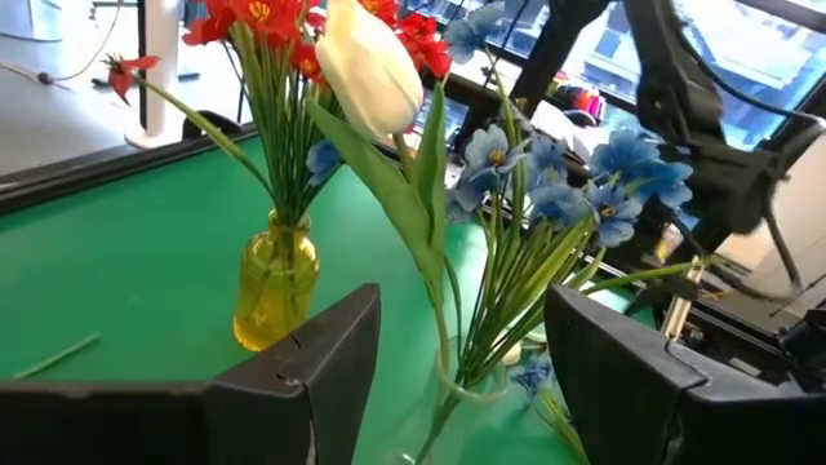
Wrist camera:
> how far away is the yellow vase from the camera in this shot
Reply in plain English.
About 13.2 in.
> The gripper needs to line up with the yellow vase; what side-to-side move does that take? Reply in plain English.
Maybe 4.9 in to the left.
